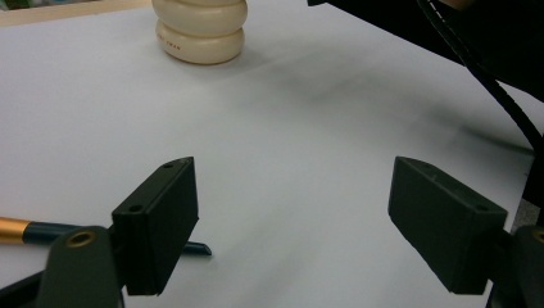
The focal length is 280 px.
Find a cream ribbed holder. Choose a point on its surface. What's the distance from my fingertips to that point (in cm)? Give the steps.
Where the fingertips would meet: at (297, 170), depth ≈ 11.2 cm
Cream ribbed holder: at (199, 30), depth ≈ 28.2 cm
Forward = object depth − fingertip depth = 28.2 − 11.2 = 17.0 cm
Right of the fingertips ≈ -8.3 cm
Down from the fingertips ≈ -13.3 cm
Total distance = √(forward² + right² + down²) = √(17.0² + (-8.3)² + (-13.3)²) = 23.1 cm
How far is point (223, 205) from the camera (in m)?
0.198
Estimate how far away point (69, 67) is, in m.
0.276
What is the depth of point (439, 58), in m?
0.443
